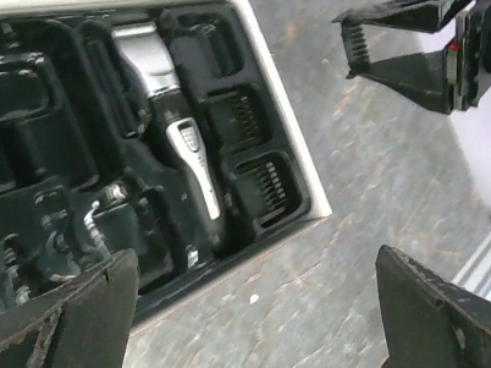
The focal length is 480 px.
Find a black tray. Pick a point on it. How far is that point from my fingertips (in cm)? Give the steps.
Where the fingertips would meet: at (256, 260), depth ≈ 14.9 cm
Black tray: at (23, 114), depth ≈ 29.6 cm
Forward = object depth − fingertip depth = 29.6 − 14.9 = 14.7 cm
Right of the fingertips ≈ -14.7 cm
Down from the fingertips ≈ -7.2 cm
Total distance = √(forward² + right² + down²) = √(14.7² + (-14.7)² + (-7.2)²) = 22.0 cm
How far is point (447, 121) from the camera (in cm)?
71.1
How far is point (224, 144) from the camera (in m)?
0.370
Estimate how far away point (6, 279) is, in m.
0.250
